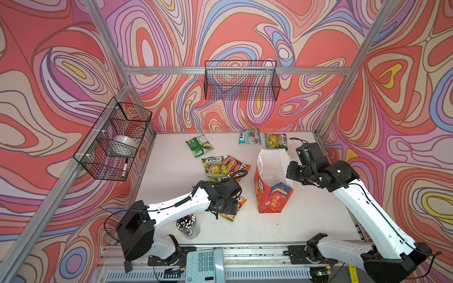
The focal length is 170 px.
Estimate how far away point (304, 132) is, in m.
1.268
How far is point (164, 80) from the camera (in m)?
0.980
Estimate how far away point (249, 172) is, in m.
1.027
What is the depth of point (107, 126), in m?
0.754
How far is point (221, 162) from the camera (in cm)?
103.9
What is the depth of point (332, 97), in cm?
106.8
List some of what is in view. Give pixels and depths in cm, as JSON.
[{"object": "dark green snack bag", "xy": [199, 145], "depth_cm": 113.3}, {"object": "white tape roll", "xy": [126, 140], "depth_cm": 75.1}, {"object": "teal mint snack bag", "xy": [249, 137], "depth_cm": 116.9}]
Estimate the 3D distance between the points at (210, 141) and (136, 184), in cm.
51.8
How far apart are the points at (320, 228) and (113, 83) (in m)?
1.238
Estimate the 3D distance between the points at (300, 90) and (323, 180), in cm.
75.2
